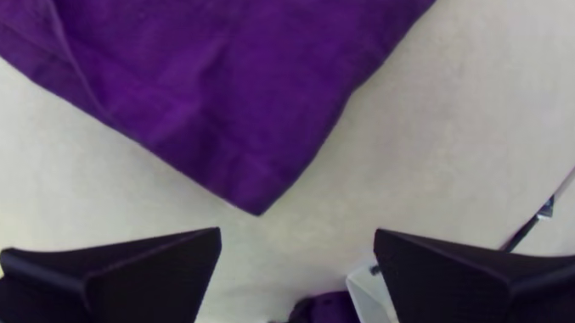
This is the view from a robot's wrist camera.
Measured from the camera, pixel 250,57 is 0.101 metres away.
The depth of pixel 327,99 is 0.111 metres.
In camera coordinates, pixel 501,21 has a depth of 0.107 metres.
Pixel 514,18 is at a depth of 0.107 metres.
